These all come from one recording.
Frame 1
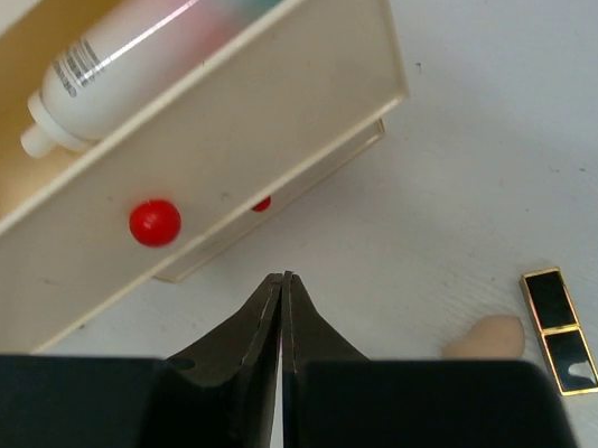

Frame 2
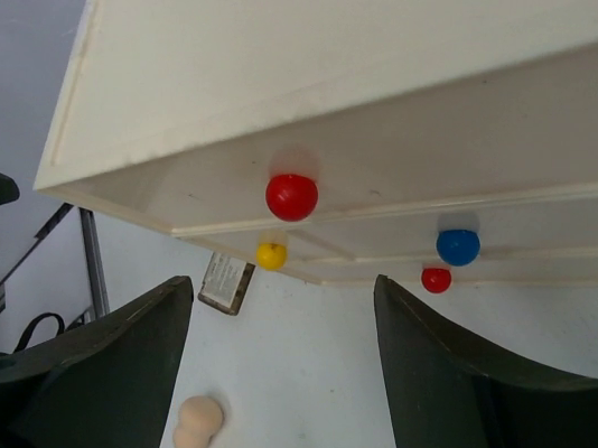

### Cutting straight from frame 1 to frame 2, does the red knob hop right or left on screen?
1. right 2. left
1

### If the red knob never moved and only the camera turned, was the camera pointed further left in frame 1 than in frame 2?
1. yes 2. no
2

